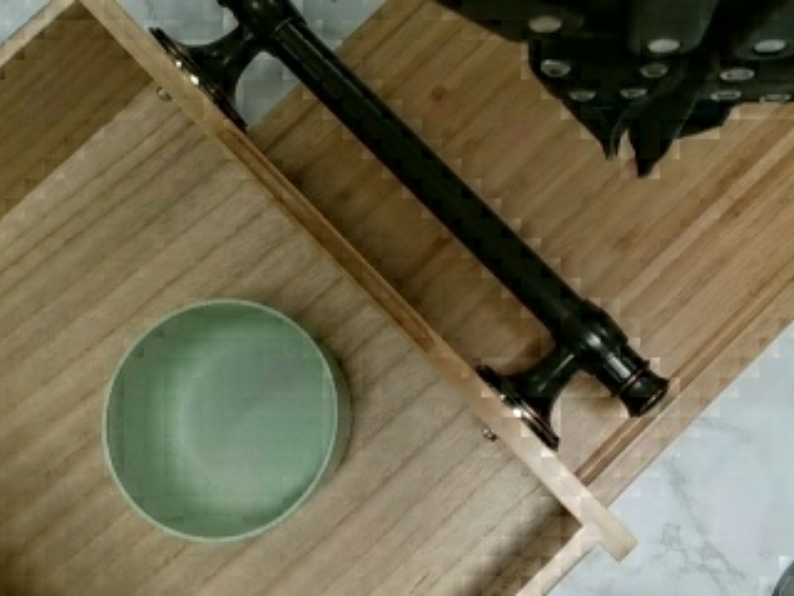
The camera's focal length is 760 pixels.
quick one: does the green bowl at (224, 418) move right or left to get to the cutting board at (713, 212)?
right
For grasp planning: is the width of the green bowl at (224, 418) less than 0.3 m? (Y/N)
Y
To get the cutting board at (713, 212) to the green bowl at (224, 418), which way does it have to go in the frame: down or up?
down
Tell me whether the cutting board at (713, 212) is left or right of the drawer at (95, 249) in the image.
right
